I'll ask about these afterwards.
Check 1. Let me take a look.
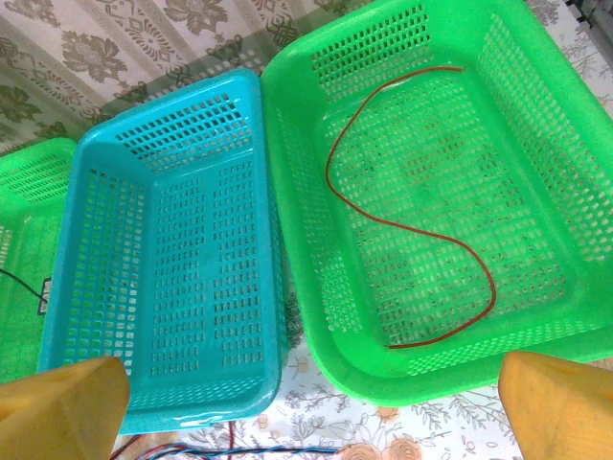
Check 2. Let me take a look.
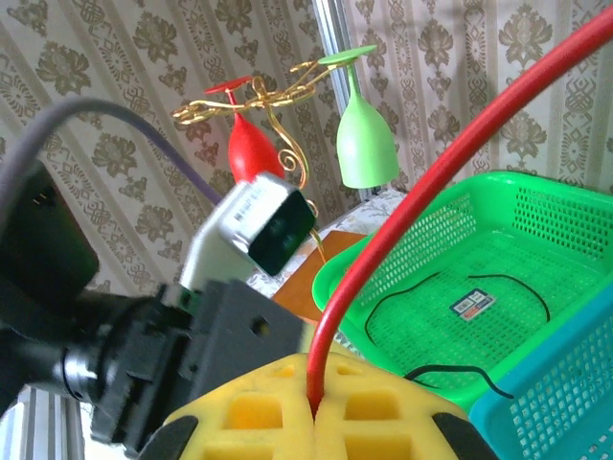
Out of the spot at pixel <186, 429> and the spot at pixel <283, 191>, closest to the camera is the spot at pixel <186, 429>.
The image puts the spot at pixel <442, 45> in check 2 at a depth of 57.2 cm.
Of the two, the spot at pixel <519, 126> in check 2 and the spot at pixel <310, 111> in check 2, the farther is the spot at pixel <310, 111> in check 2.
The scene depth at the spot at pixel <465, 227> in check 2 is 60.5 cm.
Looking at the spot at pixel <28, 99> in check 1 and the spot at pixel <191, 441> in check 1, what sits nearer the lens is the spot at pixel <191, 441> in check 1.
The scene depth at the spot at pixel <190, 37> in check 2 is 60.5 cm.
